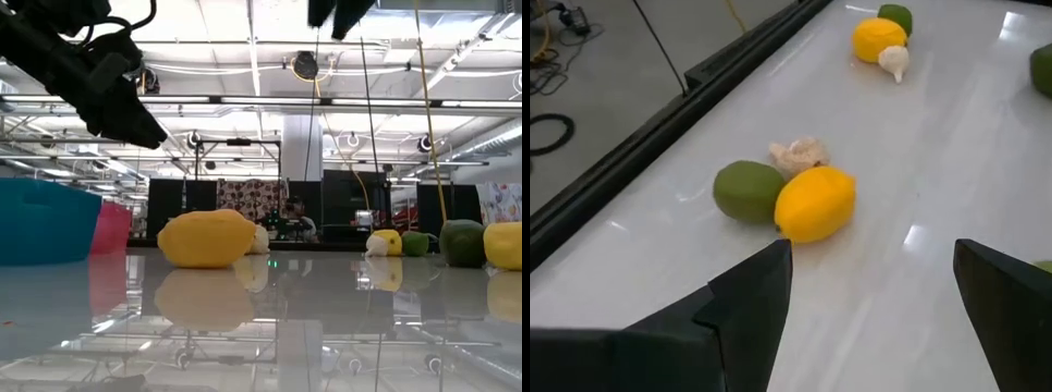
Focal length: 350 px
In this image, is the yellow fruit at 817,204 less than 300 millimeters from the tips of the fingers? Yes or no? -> Yes
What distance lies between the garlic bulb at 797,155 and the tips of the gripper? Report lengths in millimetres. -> 194 millimeters
